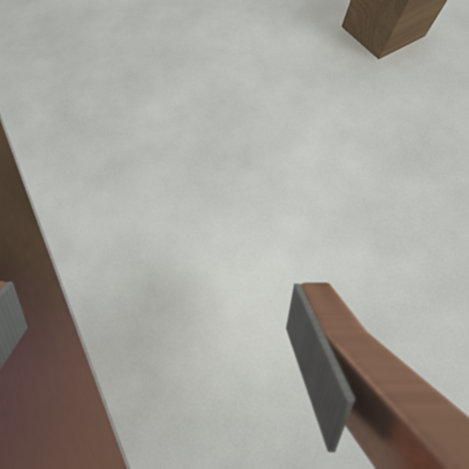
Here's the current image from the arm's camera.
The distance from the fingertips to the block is 196 millimetres.
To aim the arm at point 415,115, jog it 133 millimetres right and 41 millimetres up.
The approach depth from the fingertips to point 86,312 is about 38 millimetres.
